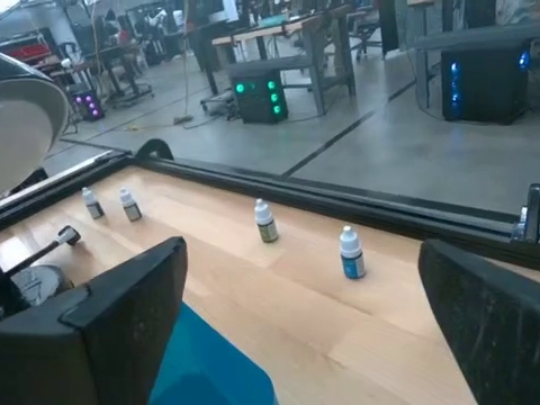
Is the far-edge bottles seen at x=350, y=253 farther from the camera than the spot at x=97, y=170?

Nope.

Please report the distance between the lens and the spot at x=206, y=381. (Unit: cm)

25.7

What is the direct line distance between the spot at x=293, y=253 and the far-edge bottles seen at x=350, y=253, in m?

0.077

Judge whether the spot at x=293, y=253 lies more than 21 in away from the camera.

Nope.

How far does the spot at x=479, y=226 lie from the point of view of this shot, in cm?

31.3

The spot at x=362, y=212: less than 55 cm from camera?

Yep.

